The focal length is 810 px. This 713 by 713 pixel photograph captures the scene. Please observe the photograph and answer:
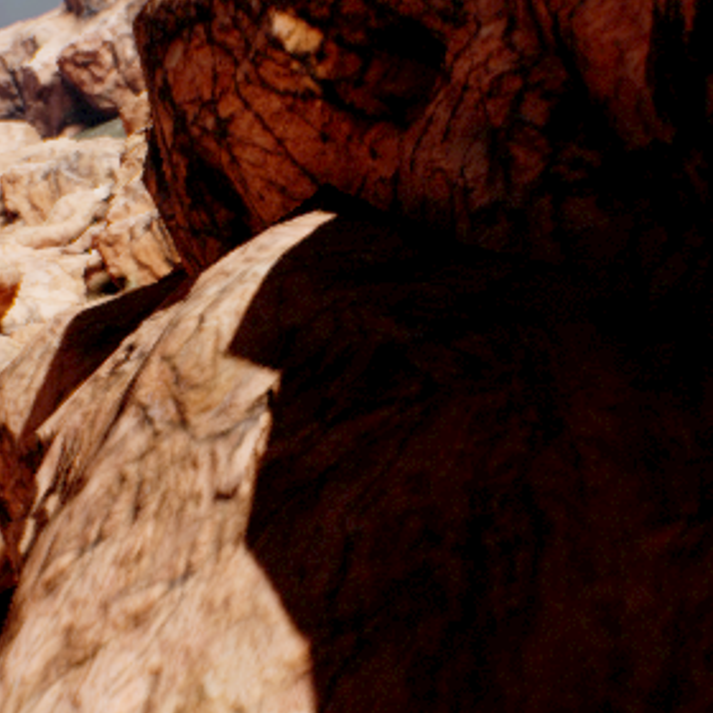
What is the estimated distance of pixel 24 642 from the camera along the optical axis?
9060 mm

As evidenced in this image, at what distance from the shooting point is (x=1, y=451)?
25.2 metres

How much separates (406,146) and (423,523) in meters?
7.25

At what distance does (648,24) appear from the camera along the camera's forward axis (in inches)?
336

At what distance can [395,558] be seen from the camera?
679 cm

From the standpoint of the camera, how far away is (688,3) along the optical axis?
7.87 metres

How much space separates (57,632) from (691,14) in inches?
357

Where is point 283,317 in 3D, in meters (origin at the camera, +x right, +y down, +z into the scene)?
(-0.86, -0.49, 9.60)

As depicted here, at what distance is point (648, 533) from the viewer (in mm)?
5877

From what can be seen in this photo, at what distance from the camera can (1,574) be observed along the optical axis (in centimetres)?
3937

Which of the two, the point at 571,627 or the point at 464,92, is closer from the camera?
the point at 571,627

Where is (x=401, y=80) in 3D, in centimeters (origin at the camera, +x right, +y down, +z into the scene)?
(73, -455, 1314)

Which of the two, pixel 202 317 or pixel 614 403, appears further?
pixel 202 317

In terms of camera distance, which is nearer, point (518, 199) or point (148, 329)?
point (518, 199)

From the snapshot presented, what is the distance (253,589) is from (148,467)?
2864 mm

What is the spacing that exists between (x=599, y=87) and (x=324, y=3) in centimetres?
547

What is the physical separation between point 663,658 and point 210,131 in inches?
506

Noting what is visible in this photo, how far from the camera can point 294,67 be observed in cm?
1342

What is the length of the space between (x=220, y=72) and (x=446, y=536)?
36.2 feet

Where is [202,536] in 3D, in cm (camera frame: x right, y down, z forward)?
(-154, 178, 825)

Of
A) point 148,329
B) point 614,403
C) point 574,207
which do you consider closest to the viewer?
point 614,403

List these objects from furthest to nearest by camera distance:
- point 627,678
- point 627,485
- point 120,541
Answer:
point 120,541
point 627,485
point 627,678

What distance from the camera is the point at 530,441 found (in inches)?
268
